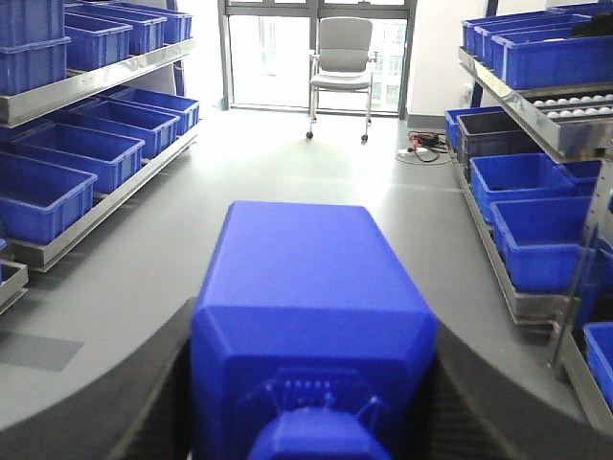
1. Depth to the spot at pixel (141, 130), please.
(a) 15 feet
(b) 8 feet
b
2. What's the distance from my viewpoint to the spot at pixel (454, 206)?
(a) 3 feet
(b) 14 feet
(c) 9 feet
(d) 5 feet
c
3. The spot at pixel (152, 57) and the spot at pixel (182, 94): which one is nearer to the camera?
(a) the spot at pixel (182, 94)
(b) the spot at pixel (152, 57)
b
4. depth from camera for the spot at pixel (95, 207)
(a) 7 feet
(b) 18 feet
(c) 11 feet
a
